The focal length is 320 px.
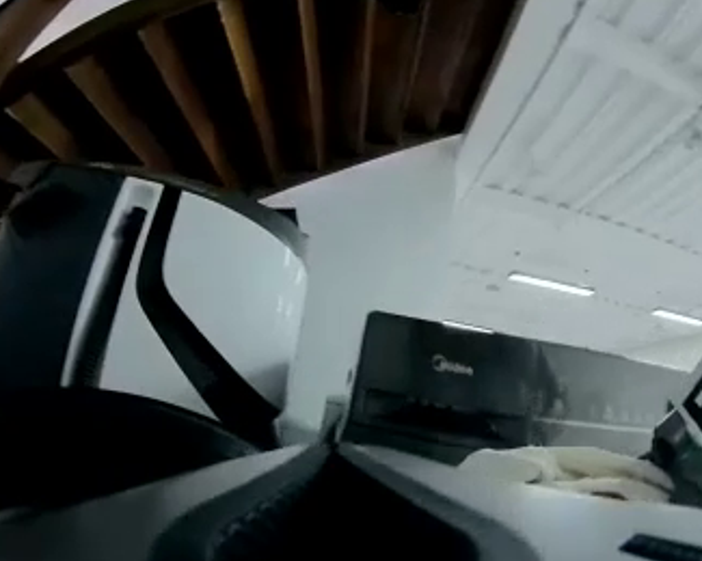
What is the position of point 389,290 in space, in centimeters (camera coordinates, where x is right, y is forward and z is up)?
(21.4, 178.4, -5.3)

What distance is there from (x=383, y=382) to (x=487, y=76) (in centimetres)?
194.4

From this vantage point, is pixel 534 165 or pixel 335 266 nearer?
pixel 335 266

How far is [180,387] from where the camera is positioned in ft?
1.41

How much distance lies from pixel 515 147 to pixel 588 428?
2311 mm

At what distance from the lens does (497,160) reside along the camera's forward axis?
7.445 feet

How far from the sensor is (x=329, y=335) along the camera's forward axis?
5.426ft

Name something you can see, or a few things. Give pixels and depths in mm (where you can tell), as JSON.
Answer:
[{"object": "wooden staircase", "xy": [273, 39], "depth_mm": 1103}, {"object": "point", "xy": [325, 445]}]

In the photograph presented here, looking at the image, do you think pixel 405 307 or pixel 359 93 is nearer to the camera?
pixel 359 93

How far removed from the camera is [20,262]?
40.5 cm

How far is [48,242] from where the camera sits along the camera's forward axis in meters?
0.42

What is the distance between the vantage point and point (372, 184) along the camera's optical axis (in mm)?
1983

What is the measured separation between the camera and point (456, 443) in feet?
1.06

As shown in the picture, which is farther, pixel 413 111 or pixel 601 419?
pixel 413 111

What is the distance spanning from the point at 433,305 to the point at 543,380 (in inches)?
58.56

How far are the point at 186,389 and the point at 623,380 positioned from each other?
0.60 m

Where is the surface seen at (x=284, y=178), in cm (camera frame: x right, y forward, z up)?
(-40.2, 191.5, 63.0)

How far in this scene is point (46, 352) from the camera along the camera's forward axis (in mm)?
378
